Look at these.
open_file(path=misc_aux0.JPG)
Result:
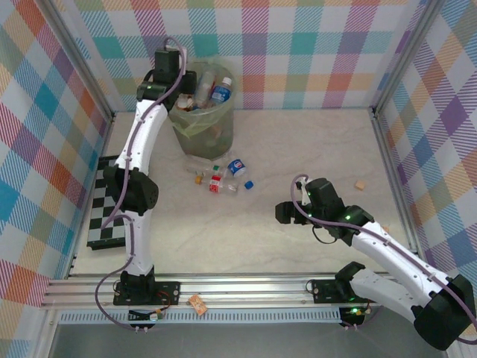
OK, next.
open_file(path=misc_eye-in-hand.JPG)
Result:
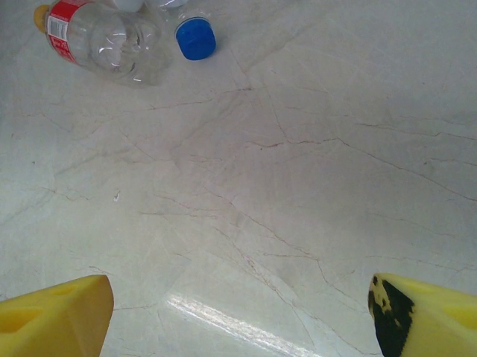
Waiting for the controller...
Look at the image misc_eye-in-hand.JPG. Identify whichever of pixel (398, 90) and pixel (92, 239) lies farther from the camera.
pixel (92, 239)
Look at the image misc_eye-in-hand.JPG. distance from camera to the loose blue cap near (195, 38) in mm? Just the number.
233
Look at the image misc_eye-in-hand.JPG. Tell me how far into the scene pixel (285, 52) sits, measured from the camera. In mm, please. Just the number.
233
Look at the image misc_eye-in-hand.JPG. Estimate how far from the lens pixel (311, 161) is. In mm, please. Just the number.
212
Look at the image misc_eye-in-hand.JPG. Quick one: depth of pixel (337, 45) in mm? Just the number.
217
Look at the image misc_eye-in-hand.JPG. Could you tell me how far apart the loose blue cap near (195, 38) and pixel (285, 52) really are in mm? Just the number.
73
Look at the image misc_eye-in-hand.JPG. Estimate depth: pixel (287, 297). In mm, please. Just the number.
205
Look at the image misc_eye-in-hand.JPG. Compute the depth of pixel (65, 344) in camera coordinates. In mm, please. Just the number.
70
